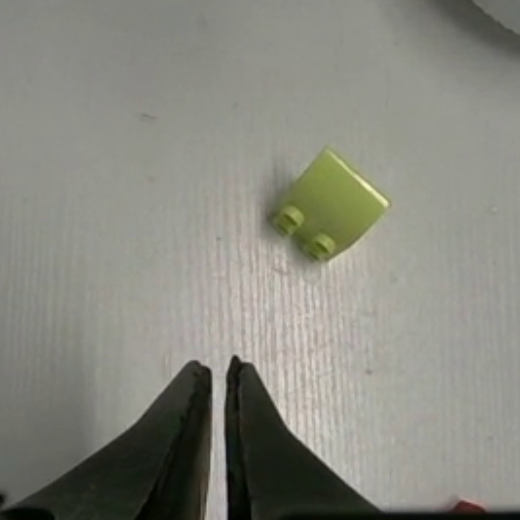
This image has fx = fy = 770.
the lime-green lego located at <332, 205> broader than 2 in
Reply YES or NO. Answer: NO.
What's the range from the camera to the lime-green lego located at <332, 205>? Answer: 27.9 cm.
